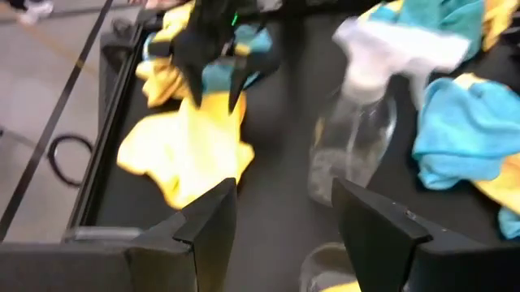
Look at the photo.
How far are the pincers' tips from the yellow towel located at (183,148) (cm)? -> 31.8 centimeters
How far are the pincers' tips from the soft teal microfiber towel located at (468,124) (cm)? -> 35.9 centimeters
